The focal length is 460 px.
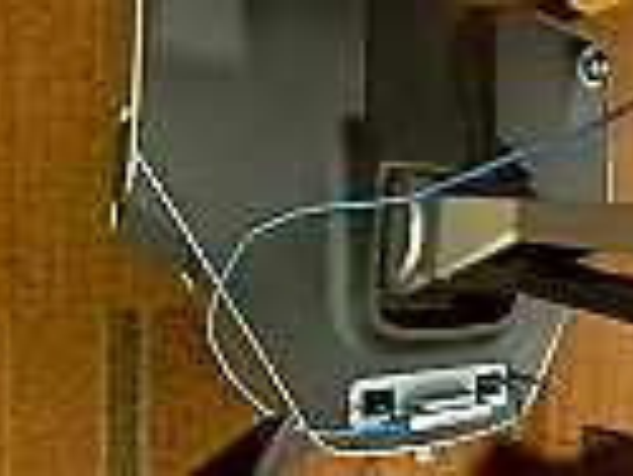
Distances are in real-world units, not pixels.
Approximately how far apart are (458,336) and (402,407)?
10.6 cm

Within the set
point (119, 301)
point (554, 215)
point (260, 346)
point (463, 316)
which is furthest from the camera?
point (119, 301)

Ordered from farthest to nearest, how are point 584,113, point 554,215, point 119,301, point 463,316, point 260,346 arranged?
point 119,301, point 584,113, point 463,316, point 260,346, point 554,215

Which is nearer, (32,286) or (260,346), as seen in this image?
(260,346)

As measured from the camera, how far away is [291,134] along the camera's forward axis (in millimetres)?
453

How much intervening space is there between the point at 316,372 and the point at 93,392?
0.420m

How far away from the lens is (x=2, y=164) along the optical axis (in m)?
0.641

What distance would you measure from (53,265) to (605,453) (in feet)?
2.344

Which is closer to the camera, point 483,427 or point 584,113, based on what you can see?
point 483,427

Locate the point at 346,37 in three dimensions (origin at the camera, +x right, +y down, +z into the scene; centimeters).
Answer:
(3.3, -21.1, 48.3)

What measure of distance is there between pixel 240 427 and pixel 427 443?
1.251 feet

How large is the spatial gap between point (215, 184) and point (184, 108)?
7.3 centimetres

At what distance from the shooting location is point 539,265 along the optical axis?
340mm

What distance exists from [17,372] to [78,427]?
117 mm

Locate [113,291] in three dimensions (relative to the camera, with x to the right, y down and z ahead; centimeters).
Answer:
(-29.4, 7.8, 69.8)

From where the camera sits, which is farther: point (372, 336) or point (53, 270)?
point (53, 270)

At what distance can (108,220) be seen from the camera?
0.686m

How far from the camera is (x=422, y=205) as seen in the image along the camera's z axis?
1.327 feet

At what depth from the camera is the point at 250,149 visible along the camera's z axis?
439mm

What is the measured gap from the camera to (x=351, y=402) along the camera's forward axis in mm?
463

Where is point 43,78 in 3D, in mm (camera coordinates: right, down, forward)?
(-363, -214, 646)

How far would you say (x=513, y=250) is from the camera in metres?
0.366

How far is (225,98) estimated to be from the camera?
0.436 m
